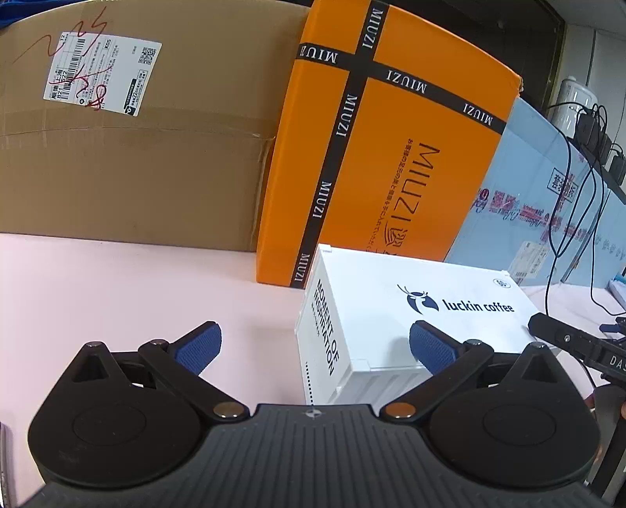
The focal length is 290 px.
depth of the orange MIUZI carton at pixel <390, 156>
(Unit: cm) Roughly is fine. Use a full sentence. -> The range from the camera to the orange MIUZI carton at pixel <390, 156> is 24 cm.
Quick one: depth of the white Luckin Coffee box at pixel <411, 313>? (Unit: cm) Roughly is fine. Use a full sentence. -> In camera coordinates, the white Luckin Coffee box at pixel <411, 313> has a depth of 17 cm.
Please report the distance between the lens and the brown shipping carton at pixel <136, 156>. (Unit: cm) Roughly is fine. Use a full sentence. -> Looking through the camera, the brown shipping carton at pixel <136, 156> is about 25 cm away.
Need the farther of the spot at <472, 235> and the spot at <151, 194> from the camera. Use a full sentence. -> Between the spot at <472, 235> and the spot at <151, 194>, the more distant from the lens is the spot at <472, 235>.
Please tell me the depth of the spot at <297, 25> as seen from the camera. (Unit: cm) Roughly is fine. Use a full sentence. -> The z-distance from the camera to the spot at <297, 25> is 21 cm.
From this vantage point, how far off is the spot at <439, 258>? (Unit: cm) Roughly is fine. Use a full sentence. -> In this image, the depth of the spot at <439, 258> is roughly 32 cm.
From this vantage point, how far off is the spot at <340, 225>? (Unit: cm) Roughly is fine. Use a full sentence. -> Along the camera's viewing axis, the spot at <340, 225> is 27 cm out.
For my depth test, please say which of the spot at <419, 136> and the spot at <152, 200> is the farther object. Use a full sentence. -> Seen from the camera, of the spot at <419, 136> and the spot at <152, 200> the further one is the spot at <152, 200>.
